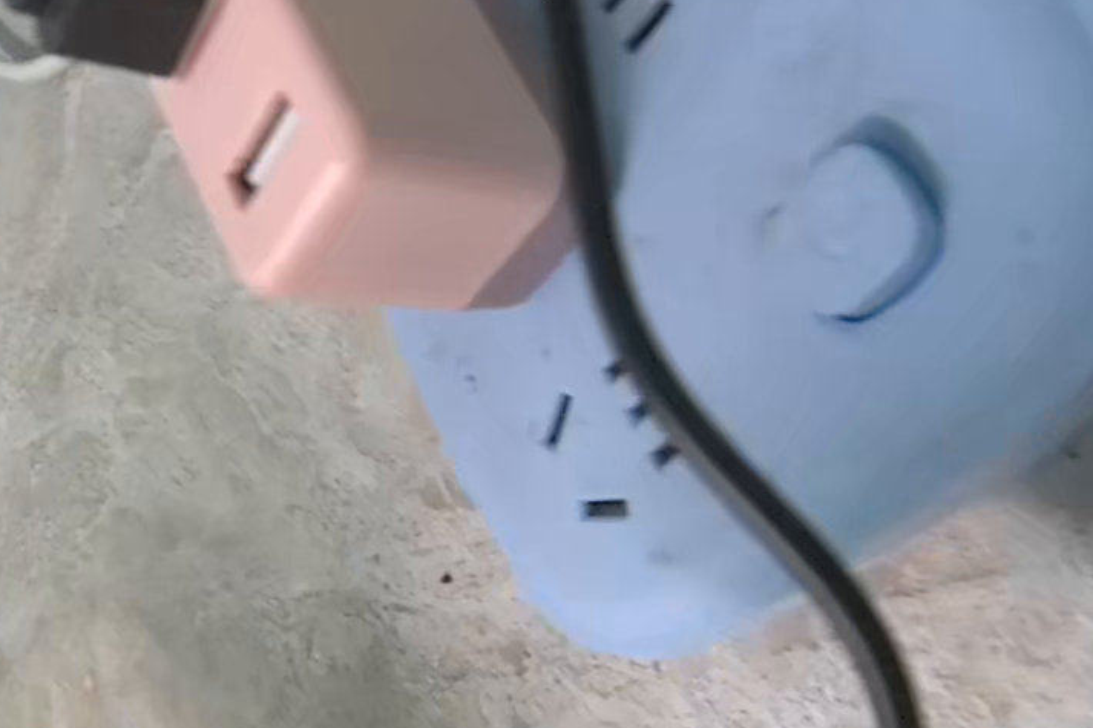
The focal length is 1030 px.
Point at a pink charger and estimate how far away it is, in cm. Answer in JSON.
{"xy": [351, 106], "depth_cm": 10.1}
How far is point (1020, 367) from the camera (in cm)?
10.1
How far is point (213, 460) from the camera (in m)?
0.248
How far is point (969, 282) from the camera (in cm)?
10.2
